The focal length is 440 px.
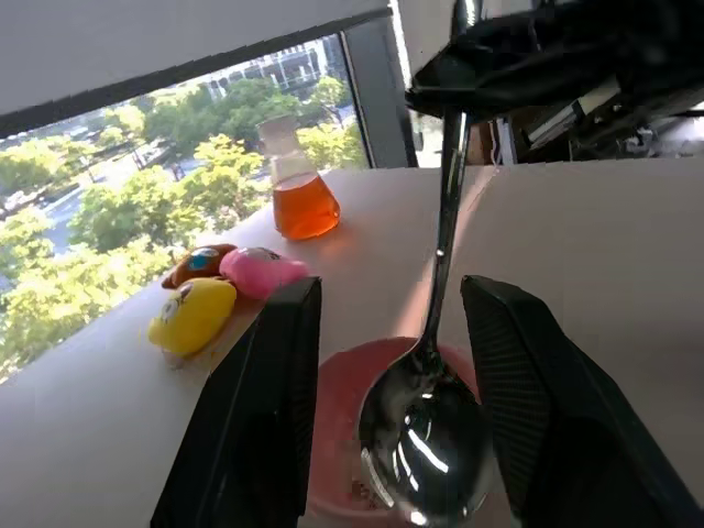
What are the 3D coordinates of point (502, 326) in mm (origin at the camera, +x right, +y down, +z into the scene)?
(27, 11, 78)

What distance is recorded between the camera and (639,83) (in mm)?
140

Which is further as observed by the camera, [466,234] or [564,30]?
[466,234]

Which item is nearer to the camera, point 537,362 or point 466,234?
point 537,362

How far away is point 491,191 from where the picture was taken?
0.588 m

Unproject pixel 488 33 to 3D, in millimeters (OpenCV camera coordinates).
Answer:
(41, -70, 131)

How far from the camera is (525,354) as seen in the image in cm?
6.9

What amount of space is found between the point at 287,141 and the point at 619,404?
582 millimetres

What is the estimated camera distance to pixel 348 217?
0.666 m

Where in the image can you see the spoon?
[431,408]

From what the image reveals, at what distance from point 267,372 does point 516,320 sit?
0.138ft

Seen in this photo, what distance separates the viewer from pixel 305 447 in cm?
7.1

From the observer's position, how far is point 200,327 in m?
0.451

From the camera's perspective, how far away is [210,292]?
47.0 cm

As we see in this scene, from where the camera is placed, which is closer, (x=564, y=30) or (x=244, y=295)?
(x=564, y=30)

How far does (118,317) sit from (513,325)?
2.101 ft

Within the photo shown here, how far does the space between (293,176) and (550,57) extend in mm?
490

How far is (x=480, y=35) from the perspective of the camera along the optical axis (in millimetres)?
130
